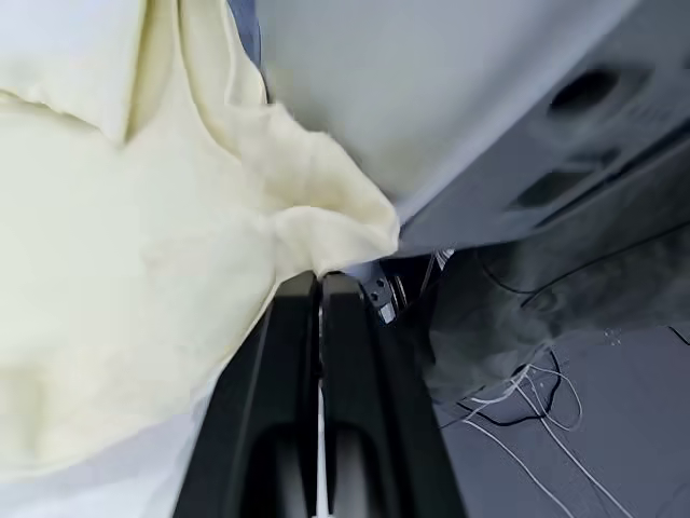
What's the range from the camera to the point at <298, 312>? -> 7.0 centimetres.
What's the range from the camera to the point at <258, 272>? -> 10.6 centimetres.
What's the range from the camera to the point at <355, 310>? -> 7.2 centimetres.
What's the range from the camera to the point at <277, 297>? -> 7.4 centimetres.
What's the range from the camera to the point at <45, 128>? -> 16.5 centimetres.
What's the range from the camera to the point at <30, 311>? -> 14.9 centimetres.
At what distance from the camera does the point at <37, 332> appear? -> 14.5 centimetres.
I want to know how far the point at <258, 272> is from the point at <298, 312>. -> 4.1 centimetres.
